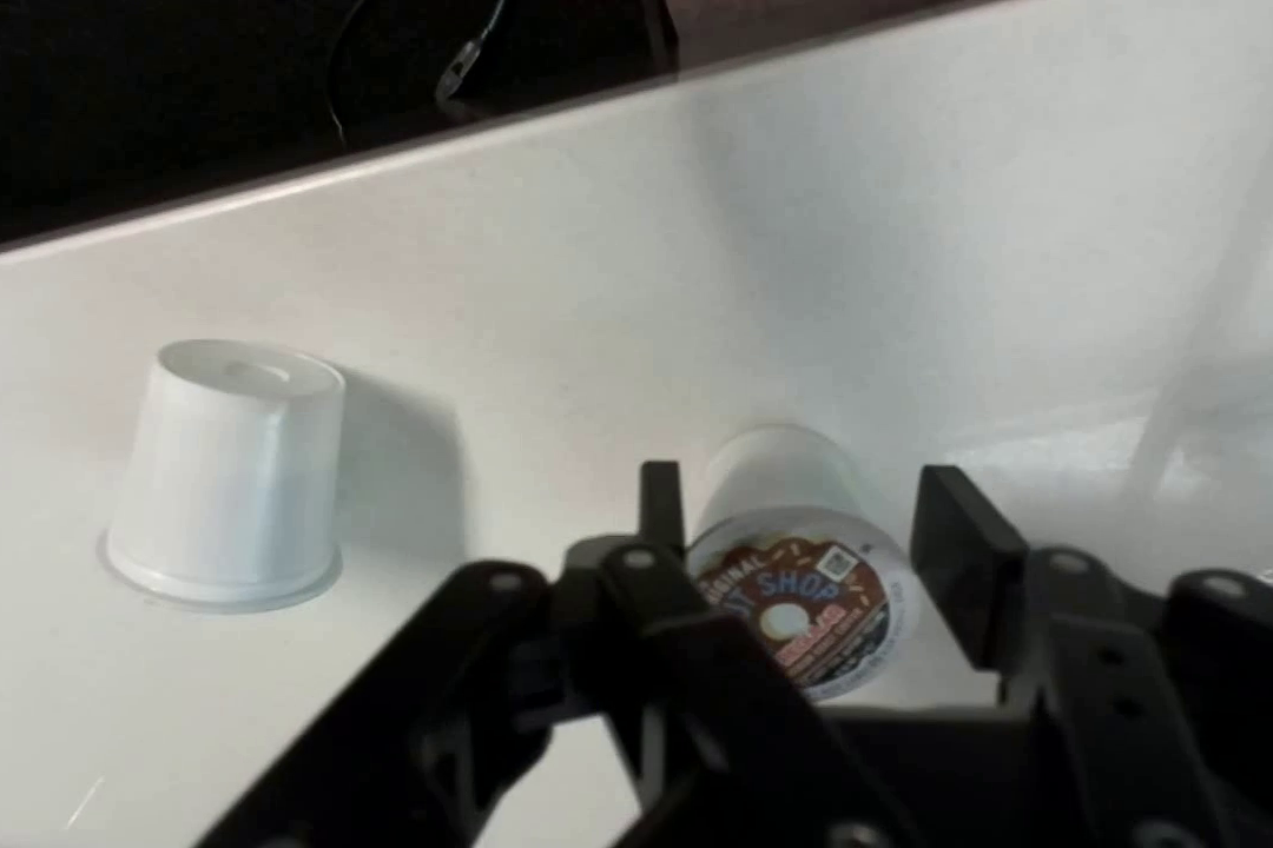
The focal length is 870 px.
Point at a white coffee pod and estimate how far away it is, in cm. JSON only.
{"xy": [223, 525], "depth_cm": 16.2}
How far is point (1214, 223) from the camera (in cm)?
17.6
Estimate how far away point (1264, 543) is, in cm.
20.8
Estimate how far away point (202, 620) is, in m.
0.230
